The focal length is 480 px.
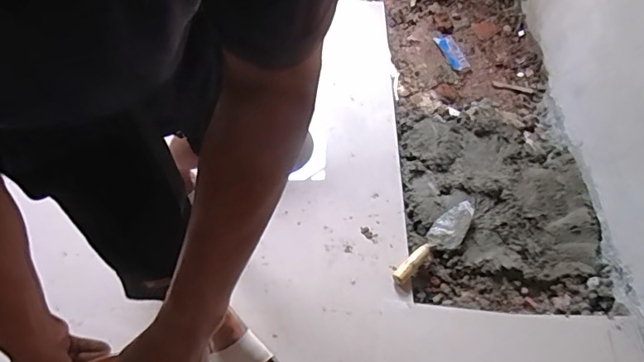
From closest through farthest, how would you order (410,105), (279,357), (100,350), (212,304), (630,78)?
(212,304) → (100,350) → (279,357) → (630,78) → (410,105)

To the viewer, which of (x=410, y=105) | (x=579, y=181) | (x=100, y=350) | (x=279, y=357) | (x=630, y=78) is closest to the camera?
(x=100, y=350)

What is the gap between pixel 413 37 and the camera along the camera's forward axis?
5.654 ft

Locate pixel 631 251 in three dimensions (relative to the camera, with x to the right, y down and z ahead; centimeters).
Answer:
(74.1, 16.9, 113.6)

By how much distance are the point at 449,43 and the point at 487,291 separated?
914 mm

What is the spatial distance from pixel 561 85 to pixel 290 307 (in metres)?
1.052

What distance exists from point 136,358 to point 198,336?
0.049 metres

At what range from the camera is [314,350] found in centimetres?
106.1

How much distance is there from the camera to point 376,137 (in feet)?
4.654

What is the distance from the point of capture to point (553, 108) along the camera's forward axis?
1500mm

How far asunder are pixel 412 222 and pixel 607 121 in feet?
1.902

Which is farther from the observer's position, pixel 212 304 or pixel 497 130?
pixel 497 130

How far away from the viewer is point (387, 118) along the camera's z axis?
147.6 cm

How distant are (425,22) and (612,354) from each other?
1.234 m

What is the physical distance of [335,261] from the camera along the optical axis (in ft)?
3.895

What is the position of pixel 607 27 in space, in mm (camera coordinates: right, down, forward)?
(751, -403, 1248)

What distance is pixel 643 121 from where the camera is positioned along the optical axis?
114.7 centimetres

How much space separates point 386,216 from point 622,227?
0.578 meters

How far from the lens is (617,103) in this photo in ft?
4.016

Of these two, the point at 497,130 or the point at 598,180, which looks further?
the point at 497,130

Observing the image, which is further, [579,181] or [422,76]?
[422,76]

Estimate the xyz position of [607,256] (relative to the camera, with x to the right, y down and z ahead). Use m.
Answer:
(0.723, 0.191, 1.201)

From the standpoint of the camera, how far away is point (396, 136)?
1.431 metres
